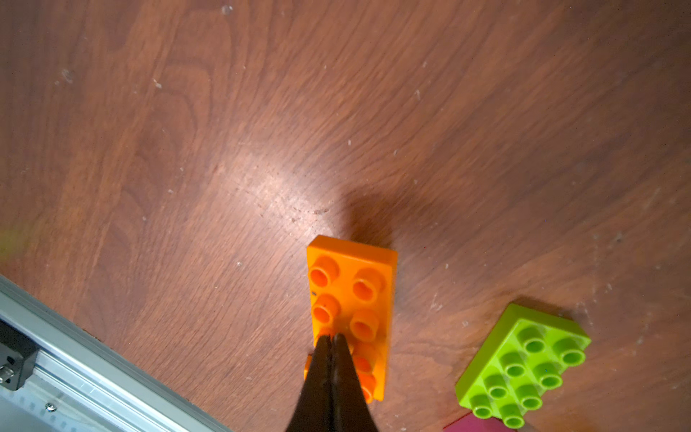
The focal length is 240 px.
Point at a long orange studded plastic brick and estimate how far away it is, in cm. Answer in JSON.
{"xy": [351, 284], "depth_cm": 8.5}
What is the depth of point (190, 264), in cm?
14.0
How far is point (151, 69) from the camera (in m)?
0.104
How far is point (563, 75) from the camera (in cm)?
8.1
